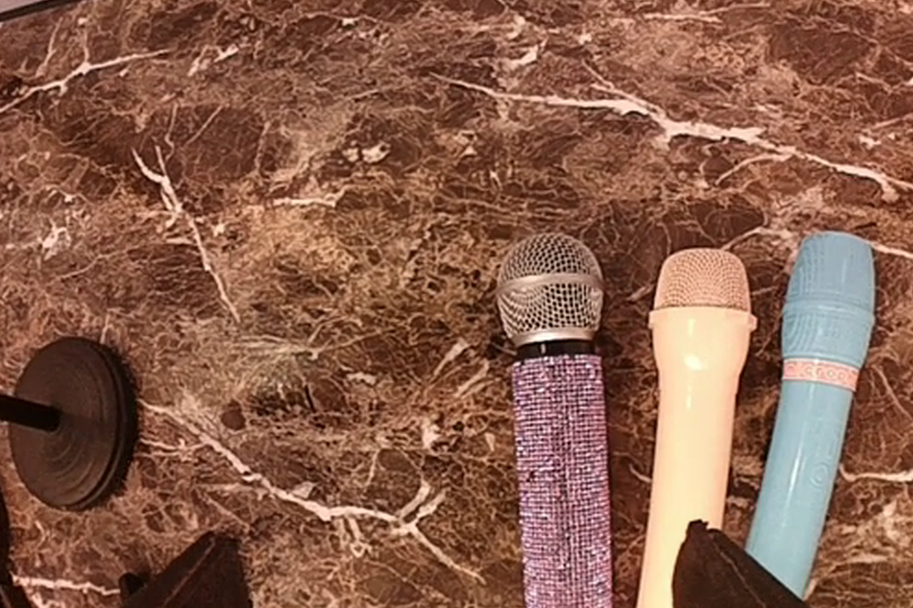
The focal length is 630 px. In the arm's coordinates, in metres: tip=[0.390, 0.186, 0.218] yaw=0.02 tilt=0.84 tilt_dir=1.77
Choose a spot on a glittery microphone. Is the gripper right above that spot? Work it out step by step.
Glittery microphone: at (560, 507)
Where the gripper would land: (541, 517)
Error right in the image ≈ 0.008 m
Error up in the image ≈ 0.004 m
Image right, in the arm's axes = (cos(yaw), sin(yaw)) = (cos(0.02), sin(0.02)) = (1.000, 0.020)
Image up, in the arm's axes = (-sin(yaw), cos(yaw)) = (-0.020, 1.000)
Move = error right × image right + error up × image up = 0.008 × (1.000, 0.020) + 0.004 × (-0.020, 1.000) = (0.008, 0.004) m
Goal = tip + move = (0.390, 0.186) + (0.008, 0.004) = (0.398, 0.190) m
Distance to move = √(0.008² + 0.004²) = 0.009 m
Lined up (within 0.02 m)? 0.009 < 0.02, so yes
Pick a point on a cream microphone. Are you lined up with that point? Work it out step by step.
Cream microphone: at (684, 433)
Where the gripper would land: (541, 517)
Error right in the image ≈ 0.063 m
Error up in the image ≈ 0.032 m
Image right, in the arm's axes = (cos(yaw), sin(yaw)) = (cos(0.02), sin(0.02)) = (1.000, 0.020)
Image up, in the arm's axes = (-sin(yaw), cos(yaw)) = (-0.020, 1.000)
Move = error right × image right + error up × image up = 0.063 × (1.000, 0.020) + 0.032 × (-0.020, 1.000) = (0.062, 0.033) m
Goal = tip + move = (0.390, 0.186) + (0.062, 0.033) = (0.452, 0.219) m
Distance to move = √(0.062² + 0.033²) = 0.070 m
Lined up (within 0.02 m)? 0.070 ≥ 0.02, so no
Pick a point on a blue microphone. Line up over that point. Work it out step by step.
Blue microphone: at (814, 398)
Where the gripper would land: (541, 517)
Error right in the image ≈ 0.122 m
Error up in the image ≈ 0.041 m
Image right, in the arm's axes = (cos(yaw), sin(yaw)) = (cos(0.02), sin(0.02)) = (1.000, 0.020)
Image up, in the arm's axes = (-sin(yaw), cos(yaw)) = (-0.020, 1.000)
Move = error right × image right + error up × image up = 0.122 × (1.000, 0.020) + 0.041 × (-0.020, 1.000) = (0.121, 0.043) m
Goal = tip + move = (0.390, 0.186) + (0.121, 0.043) = (0.511, 0.229) m
Distance to move = √(0.121² + 0.043²) = 0.128 m
Lined up already (within 0.02 m)? 0.128 ≥ 0.02, so no
